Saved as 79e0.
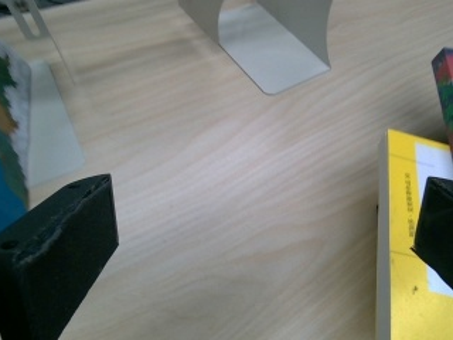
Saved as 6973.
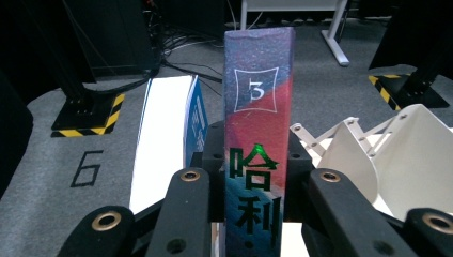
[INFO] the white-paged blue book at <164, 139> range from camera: 18.0 cm
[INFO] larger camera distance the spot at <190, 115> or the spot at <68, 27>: The spot at <68, 27>
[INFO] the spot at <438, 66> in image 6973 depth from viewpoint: 126.0 cm
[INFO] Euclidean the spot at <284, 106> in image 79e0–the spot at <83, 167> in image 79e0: 18.6 cm
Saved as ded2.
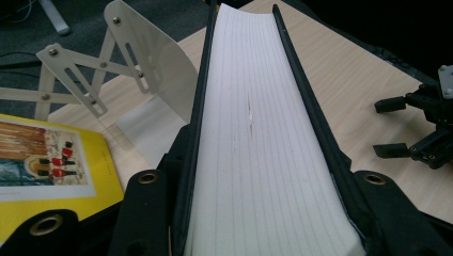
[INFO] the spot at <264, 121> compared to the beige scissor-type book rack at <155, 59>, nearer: The spot at <264, 121>
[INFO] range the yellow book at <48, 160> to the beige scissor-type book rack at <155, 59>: 16.8 cm
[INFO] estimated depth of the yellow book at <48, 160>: 25.7 cm
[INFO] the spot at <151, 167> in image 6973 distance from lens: 16.4 cm
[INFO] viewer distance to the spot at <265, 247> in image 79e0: 22.3 cm
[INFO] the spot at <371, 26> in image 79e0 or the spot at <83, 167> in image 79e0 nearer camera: The spot at <83, 167> in image 79e0
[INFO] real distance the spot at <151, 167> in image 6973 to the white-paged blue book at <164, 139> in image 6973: 2.5 cm
